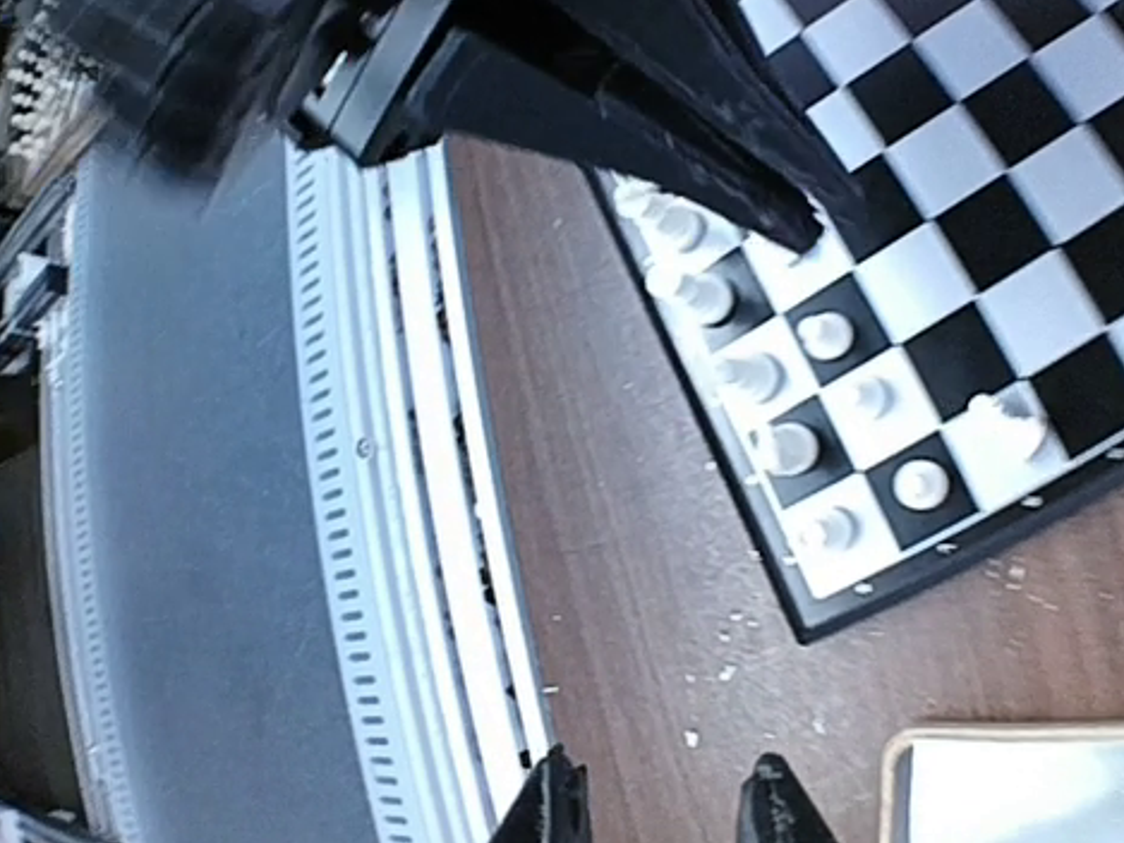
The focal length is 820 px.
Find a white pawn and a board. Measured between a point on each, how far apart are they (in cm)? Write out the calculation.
White pawn: pixel (787, 444), depth ~ 27.3 cm
Board: pixel (1084, 252), depth ~ 23.8 cm
Gap across the image ~ 11.4 cm
Depth gap = 27.3 - 23.8 = 3.5 cm
Straight-line distance = sqrt(gap across the image**2 + depth gap**2) = sqrt(11.4**2 + 3.5**2) = 11.9 cm
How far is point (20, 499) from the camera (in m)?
0.683
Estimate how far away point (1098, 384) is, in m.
0.231
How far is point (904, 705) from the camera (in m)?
0.261
